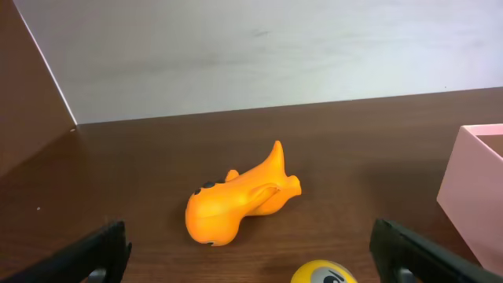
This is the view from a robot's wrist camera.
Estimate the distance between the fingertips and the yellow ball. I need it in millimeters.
Roughly 130 mm.
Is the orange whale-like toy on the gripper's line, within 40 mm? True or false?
False.
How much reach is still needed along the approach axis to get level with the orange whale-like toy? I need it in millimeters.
Roughly 158 mm.
